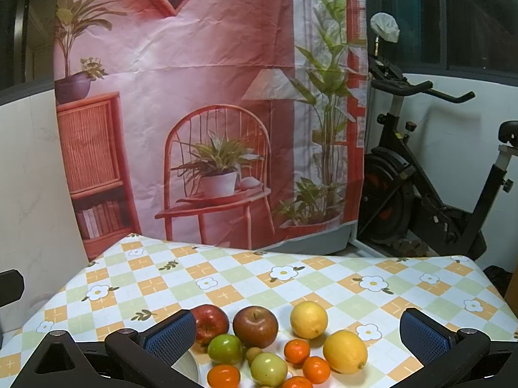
Width-wise, the darker red apple at pixel column 255, row 326 comes in at 6.6 centimeters.
Between the pink printed backdrop cloth at pixel column 211, row 91 and the darker red apple at pixel column 255, row 326, the distance is 84.3 centimeters.
Looking at the black exercise bike at pixel column 430, row 196 and the darker red apple at pixel column 255, row 326, what sits nearer the lens is the darker red apple.
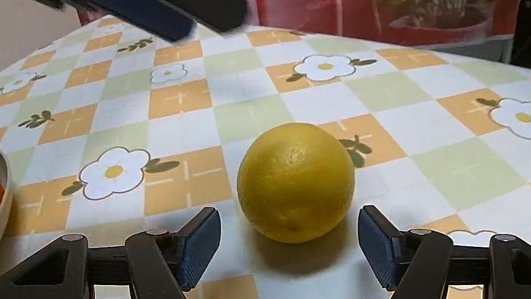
Width-wise, the yellow lemon at pixel column 295, row 182 comes in at 5.4 centimeters.
Between the yellow lemon at pixel column 295, row 182 and the checked tablecloth at pixel column 462, row 155, the distance is 12.7 centimeters.
Looking at the checked tablecloth at pixel column 462, row 155 and the yellow lemon at pixel column 295, row 182, what sits nearer the lens is the yellow lemon.
